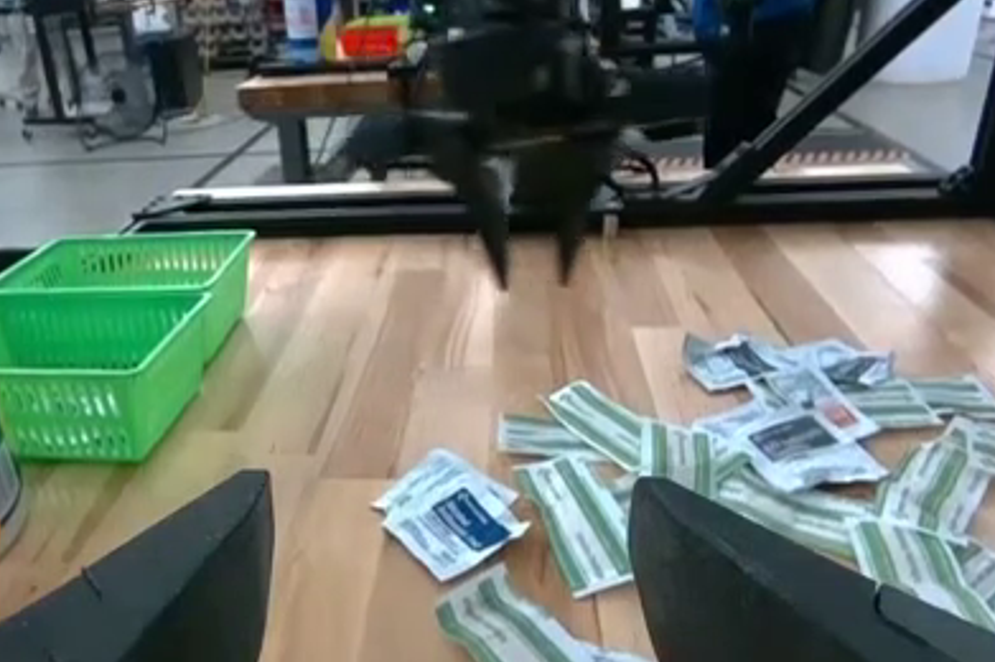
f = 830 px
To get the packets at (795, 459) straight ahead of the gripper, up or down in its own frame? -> Down
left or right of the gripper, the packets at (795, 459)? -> Right
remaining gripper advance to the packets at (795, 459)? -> 26 centimeters
